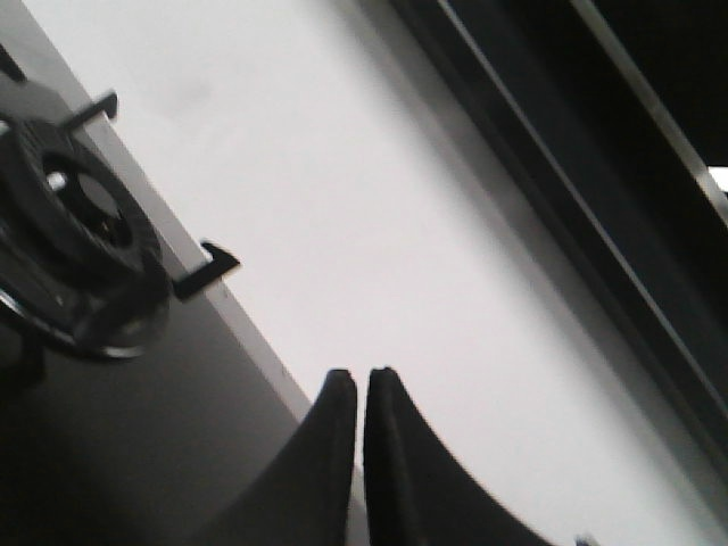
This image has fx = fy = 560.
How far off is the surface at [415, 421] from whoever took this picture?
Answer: 90 millimetres
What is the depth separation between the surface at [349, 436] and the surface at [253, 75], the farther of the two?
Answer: 483 millimetres
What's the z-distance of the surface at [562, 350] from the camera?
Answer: 561 millimetres
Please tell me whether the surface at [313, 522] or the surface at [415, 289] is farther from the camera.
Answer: the surface at [415, 289]
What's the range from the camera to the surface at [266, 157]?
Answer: 570 millimetres
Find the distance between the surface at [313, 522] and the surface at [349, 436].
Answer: 22 millimetres
